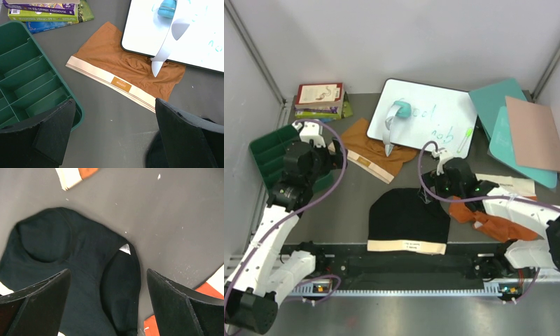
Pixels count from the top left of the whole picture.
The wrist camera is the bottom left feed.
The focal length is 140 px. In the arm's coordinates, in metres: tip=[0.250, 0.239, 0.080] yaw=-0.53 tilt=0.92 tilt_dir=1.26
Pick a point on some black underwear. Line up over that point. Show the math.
Black underwear: pixel (77, 273)
Where the gripper would land: (120, 267)
Gap right in the picture ≈ -0.074 m
Gap up in the picture ≈ -0.013 m
Picture right, in the arm's axes = (cos(yaw), sin(yaw)) = (cos(-0.53), sin(-0.53)) = (0.863, -0.506)
Picture up, in the arm's axes = (-sin(yaw), cos(yaw)) = (0.506, 0.863)
Move = gap right · picture right + gap up · picture up = -0.074 · (0.863, -0.506) + (-0.013) · (0.506, 0.863) = (-0.070, 0.026) m
New position = tip + move = (0.250, 0.239) + (-0.070, 0.026) = (0.180, 0.265) m
Distance to move = √((-0.070)² + 0.026²) = 0.075 m
Lined up already (within 0.02 m)? 0.075 ≥ 0.02, so no
